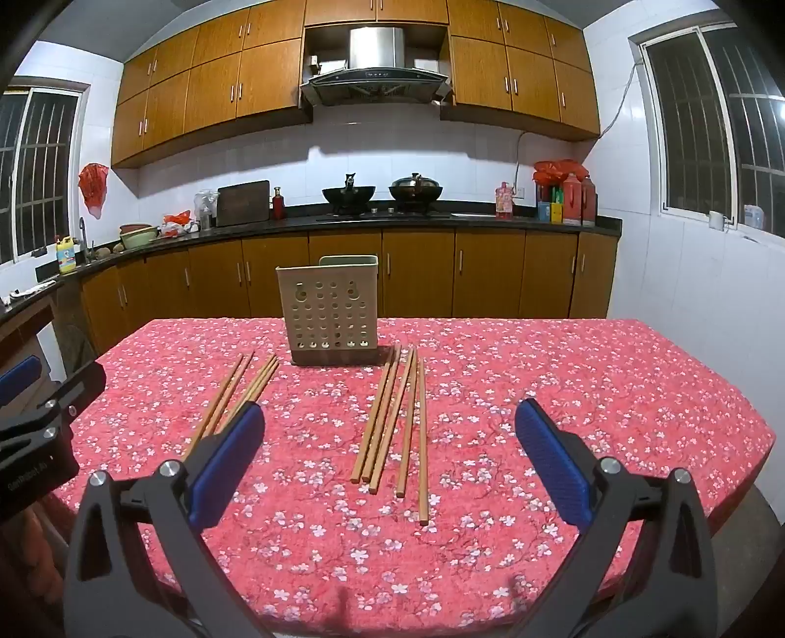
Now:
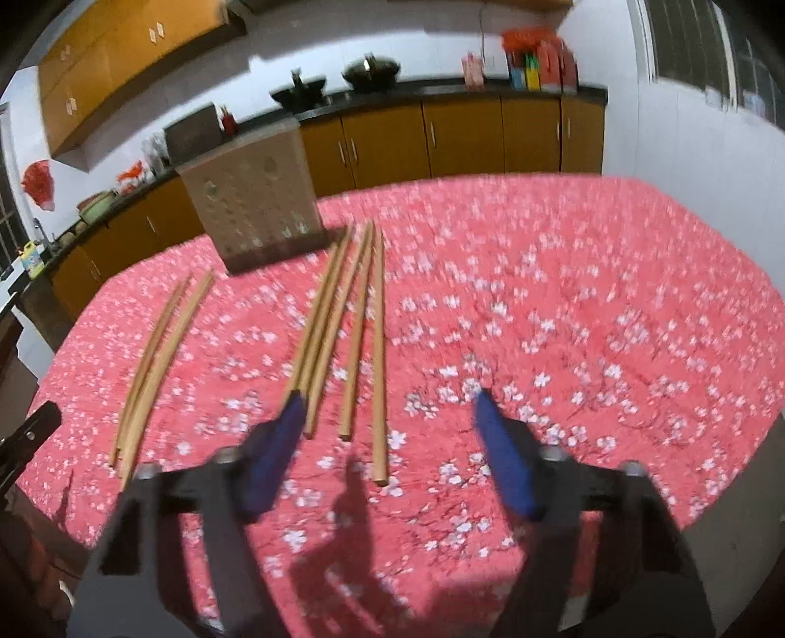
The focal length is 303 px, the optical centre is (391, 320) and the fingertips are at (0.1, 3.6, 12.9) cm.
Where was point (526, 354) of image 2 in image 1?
[520, 456]
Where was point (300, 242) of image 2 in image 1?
[358, 354]
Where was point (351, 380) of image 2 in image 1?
[404, 461]
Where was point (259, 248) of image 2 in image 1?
[325, 350]
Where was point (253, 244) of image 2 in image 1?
[322, 346]
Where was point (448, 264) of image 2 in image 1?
[472, 392]
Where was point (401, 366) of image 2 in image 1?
[438, 457]
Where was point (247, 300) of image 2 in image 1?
[314, 390]
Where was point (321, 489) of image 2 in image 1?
[380, 525]
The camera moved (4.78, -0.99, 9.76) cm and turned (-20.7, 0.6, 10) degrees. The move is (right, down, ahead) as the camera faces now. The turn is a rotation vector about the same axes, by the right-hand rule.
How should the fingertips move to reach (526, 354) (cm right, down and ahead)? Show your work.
In image 1: (520, 456)
Lens distortion: too large to triangulate
Depth: about 18.0 cm
Right of the camera: about 8.7 cm
Down from the camera: about 2.2 cm
Offset = (right, down, depth) - fingertips = (8.7, 2.2, 18.0) - (0.1, 3.6, 12.9) = (8.6, -1.4, 5.1) cm
Would the fingertips close on that exact spot? no
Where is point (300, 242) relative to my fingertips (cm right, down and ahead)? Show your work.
In image 1: (358, 354)
Lens distortion: too large to triangulate
Depth: about 31.5 cm
Right of the camera: about -10.1 cm
Down from the camera: about -8.6 cm
Offset = (right, down, depth) - fingertips = (-10.1, -8.6, 31.5) - (0.1, 3.6, 12.9) = (-10.2, -12.2, 18.6) cm
Would the fingertips close on that exact spot? no
